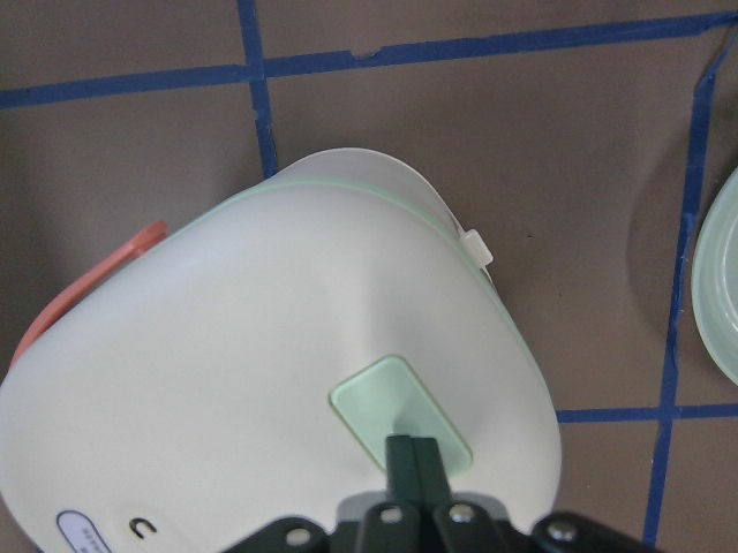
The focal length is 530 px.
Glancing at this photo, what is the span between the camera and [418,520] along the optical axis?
11.2 cm

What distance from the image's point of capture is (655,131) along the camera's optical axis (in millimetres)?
296

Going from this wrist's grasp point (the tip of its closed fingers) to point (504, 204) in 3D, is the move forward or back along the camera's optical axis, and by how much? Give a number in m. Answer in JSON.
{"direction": "forward", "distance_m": 0.156}

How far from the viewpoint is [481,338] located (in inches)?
6.23

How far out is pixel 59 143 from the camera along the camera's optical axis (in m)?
0.319

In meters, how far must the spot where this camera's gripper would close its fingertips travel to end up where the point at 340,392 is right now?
0.034

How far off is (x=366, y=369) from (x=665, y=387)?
0.282m

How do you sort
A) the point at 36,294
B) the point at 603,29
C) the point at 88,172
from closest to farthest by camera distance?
1. the point at 603,29
2. the point at 88,172
3. the point at 36,294

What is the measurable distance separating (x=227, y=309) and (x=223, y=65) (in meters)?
0.199

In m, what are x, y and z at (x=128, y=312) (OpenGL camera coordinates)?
(-0.072, -0.012, -0.154)

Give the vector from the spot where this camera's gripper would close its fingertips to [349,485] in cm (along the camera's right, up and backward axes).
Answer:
(-1.9, -0.5, -0.4)

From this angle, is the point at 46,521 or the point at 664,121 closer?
the point at 46,521

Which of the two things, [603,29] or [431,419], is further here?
[603,29]

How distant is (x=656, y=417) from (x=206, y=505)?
1.015 feet

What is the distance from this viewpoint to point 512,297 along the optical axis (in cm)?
33.5

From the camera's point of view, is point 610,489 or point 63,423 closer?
point 63,423

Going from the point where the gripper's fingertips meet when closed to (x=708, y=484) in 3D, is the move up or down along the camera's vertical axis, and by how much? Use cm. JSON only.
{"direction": "down", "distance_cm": 9.0}

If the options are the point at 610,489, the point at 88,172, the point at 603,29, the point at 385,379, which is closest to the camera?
the point at 385,379

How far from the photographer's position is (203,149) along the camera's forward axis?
31.5cm

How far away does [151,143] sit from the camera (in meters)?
0.315

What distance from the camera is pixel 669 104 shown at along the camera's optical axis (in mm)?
291

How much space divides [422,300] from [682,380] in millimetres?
279

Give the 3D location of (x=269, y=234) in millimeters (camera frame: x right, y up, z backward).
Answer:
(-30, 11, -150)

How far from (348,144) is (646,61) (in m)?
0.167

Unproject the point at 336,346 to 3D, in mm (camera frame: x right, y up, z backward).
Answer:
(-11, -21, -150)

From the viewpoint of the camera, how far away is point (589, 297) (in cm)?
33.2

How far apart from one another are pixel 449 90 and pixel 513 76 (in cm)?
3.5
